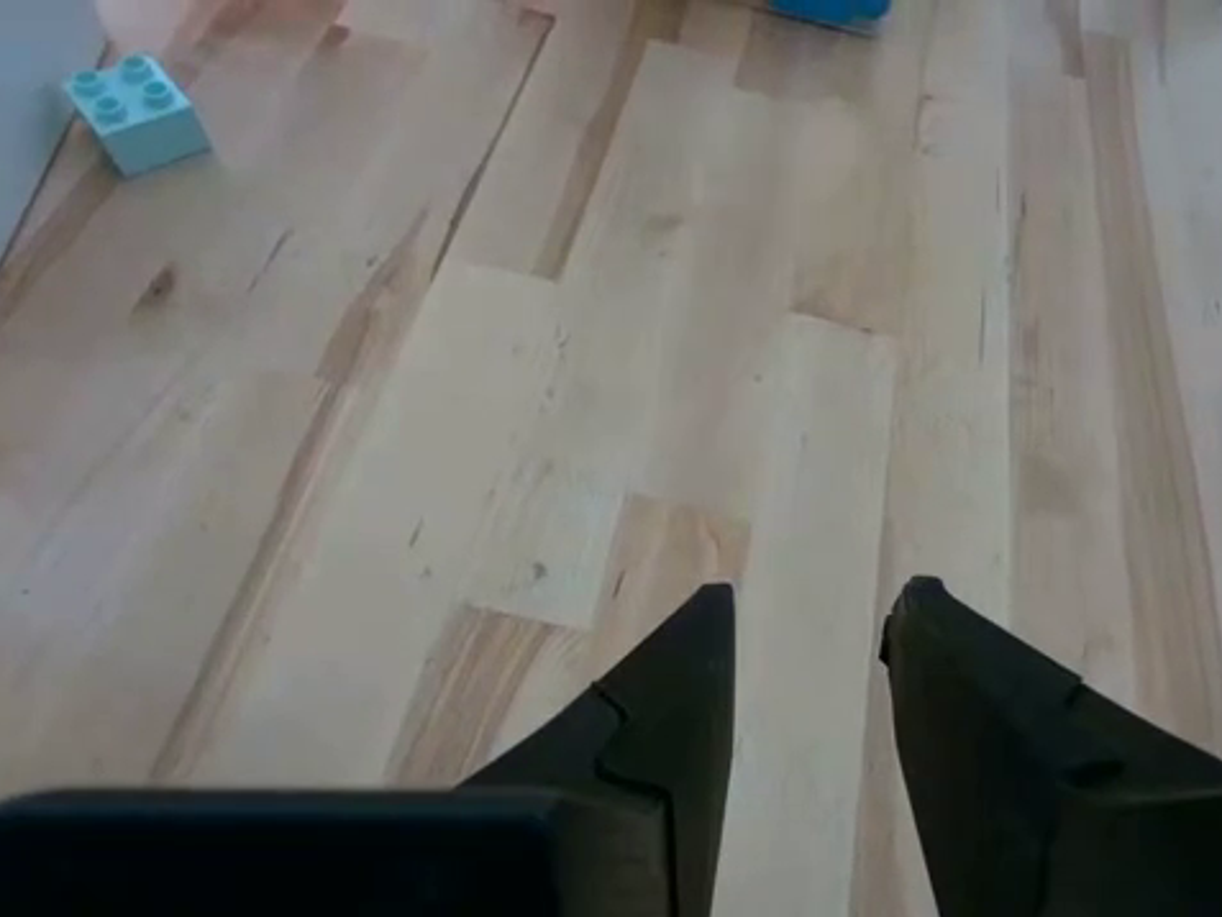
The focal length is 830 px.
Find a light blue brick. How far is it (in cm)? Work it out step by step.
Position in the image: (131, 103)
Endpoints: (112, 65), (163, 166)
Span in the image = √((163 − 112)² + (166 − 65)²) = 113 px
Physical span ≈ 3.8 cm
Depth = focal length × physical span / span in the image = 830 × 3.8 / 113 = 27.9 cm
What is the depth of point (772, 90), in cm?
38.5
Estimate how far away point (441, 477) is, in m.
0.266
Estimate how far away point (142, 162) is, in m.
0.298
